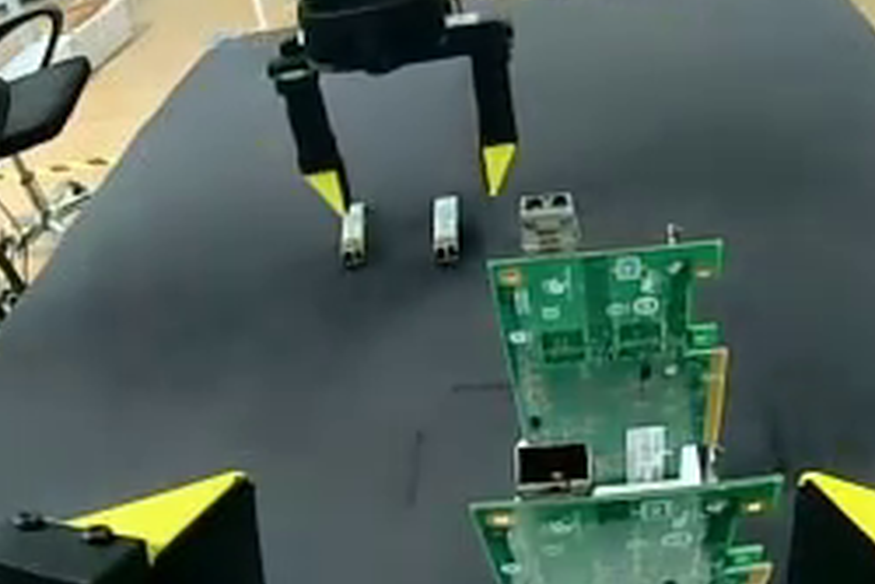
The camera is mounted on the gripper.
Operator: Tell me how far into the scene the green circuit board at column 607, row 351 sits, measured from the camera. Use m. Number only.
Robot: 0.225
